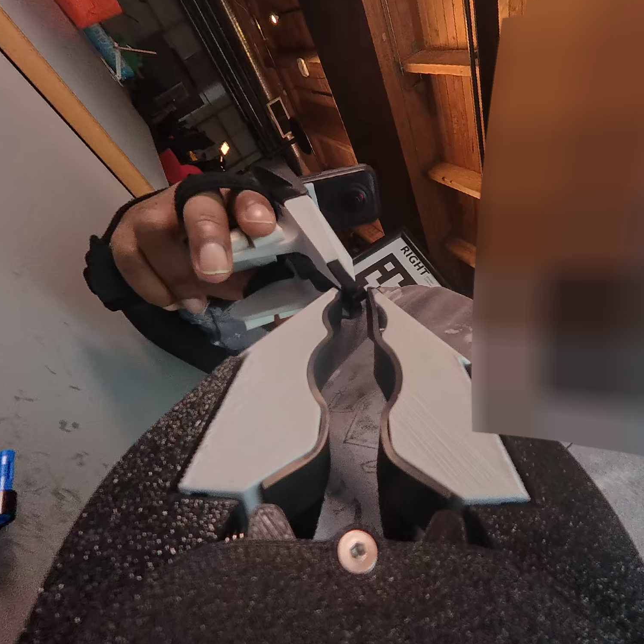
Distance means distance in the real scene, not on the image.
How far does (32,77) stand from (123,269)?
0.471 m

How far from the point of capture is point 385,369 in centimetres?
10.2

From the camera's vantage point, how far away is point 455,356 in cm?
9.4

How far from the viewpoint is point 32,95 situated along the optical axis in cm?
47.0

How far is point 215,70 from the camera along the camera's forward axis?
5.212 meters

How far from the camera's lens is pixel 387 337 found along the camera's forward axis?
103 mm

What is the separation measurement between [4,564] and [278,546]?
121 mm

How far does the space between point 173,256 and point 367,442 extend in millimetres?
207

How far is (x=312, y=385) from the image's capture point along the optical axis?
0.289ft

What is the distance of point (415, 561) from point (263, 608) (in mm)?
22

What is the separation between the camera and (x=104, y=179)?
50.9 centimetres

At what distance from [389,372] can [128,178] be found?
0.617 metres

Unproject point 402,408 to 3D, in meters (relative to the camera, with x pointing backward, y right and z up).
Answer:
(-0.079, 0.020, -0.020)

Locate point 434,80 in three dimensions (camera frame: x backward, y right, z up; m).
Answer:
(-3.783, 1.279, 2.663)

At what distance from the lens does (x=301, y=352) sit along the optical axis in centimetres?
10.0

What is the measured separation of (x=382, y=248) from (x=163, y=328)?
2.096 feet

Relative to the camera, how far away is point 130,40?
4.669 m

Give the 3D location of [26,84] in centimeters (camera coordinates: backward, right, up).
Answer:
(-47.0, -35.5, 28.8)
